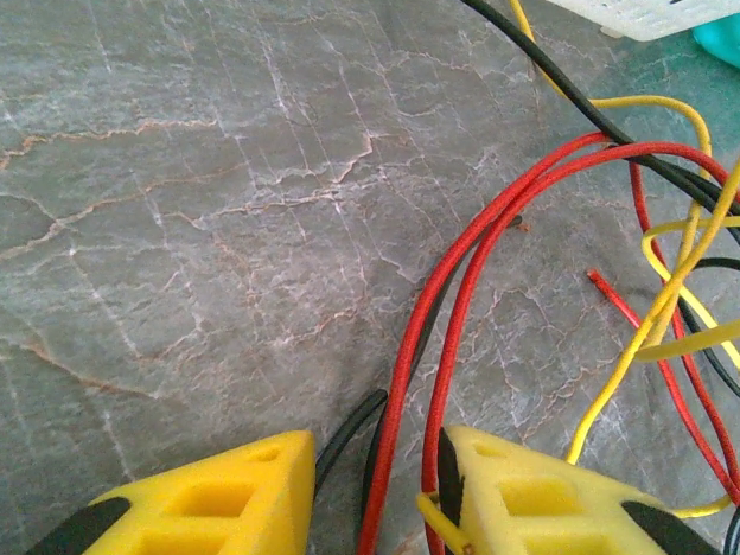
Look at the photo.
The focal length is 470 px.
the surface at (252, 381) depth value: 9.7 cm
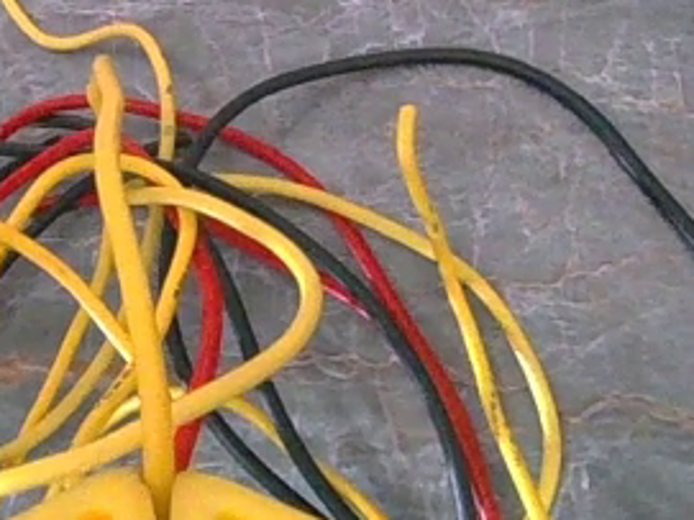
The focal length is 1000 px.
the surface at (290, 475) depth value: 20.3 cm
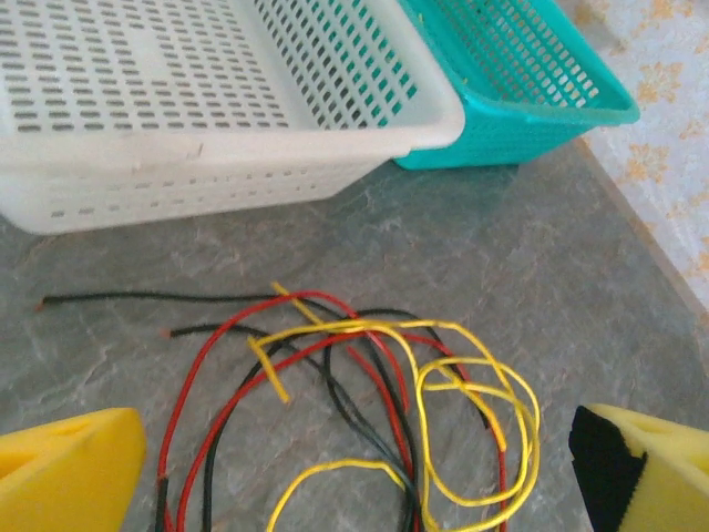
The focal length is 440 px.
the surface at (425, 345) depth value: 29.5 cm
